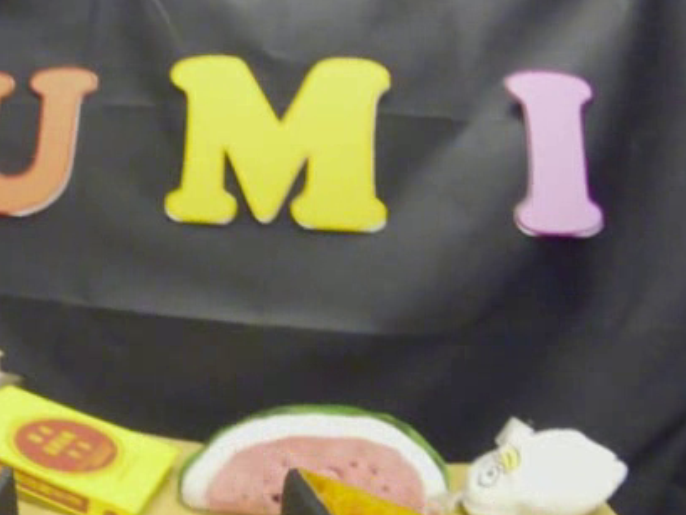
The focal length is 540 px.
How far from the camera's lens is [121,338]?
82.8cm

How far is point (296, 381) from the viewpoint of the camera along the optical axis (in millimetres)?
846

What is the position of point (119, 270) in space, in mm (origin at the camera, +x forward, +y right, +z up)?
(827, -360, -27)

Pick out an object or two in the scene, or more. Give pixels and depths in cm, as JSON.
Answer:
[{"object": "white plush toy", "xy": [539, 473], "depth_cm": 52.9}, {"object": "watermelon-slice toy", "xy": [316, 455], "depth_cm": 53.7}, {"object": "yellow book", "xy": [56, 455], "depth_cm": 48.8}]

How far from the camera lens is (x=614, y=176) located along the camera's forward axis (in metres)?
0.859

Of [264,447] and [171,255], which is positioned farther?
[171,255]

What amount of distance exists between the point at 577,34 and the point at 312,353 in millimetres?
799

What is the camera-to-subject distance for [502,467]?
0.573 m

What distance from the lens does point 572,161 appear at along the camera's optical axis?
853 millimetres

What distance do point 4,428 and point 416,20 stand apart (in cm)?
93.0

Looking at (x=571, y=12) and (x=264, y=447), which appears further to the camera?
(x=571, y=12)

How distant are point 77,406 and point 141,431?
125mm

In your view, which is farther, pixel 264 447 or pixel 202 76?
pixel 202 76

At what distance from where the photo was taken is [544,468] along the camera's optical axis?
0.532m

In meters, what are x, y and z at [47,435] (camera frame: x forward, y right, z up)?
(0.519, -0.319, -0.242)

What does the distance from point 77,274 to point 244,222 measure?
0.984 ft

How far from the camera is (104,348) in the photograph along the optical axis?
2.712 ft

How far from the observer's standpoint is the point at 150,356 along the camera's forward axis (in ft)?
2.724
